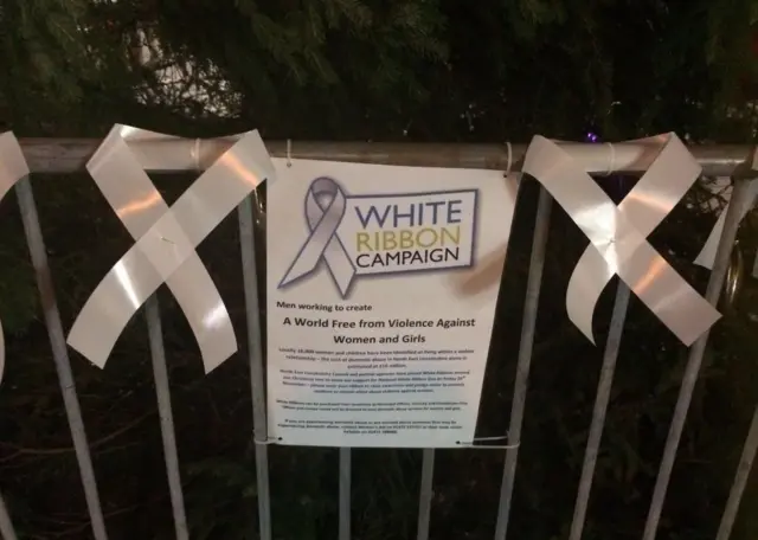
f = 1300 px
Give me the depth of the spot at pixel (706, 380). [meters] 2.14 m.
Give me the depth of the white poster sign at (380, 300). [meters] 1.73 m.
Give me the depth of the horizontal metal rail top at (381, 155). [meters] 1.64 m.
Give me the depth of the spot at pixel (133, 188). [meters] 1.61 m.
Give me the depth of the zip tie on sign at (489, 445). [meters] 1.90 m.
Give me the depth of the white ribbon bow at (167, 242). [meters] 1.62 m.
